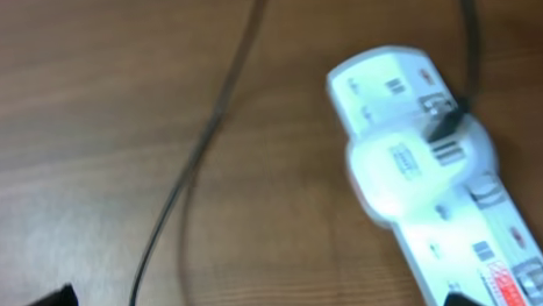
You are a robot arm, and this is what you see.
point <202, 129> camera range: 28.3 cm
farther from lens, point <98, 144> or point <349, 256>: Point <98, 144>
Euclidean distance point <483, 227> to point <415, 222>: 3.6 cm
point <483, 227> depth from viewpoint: 21.1 cm
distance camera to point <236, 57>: 29.6 cm
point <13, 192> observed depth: 29.2 cm
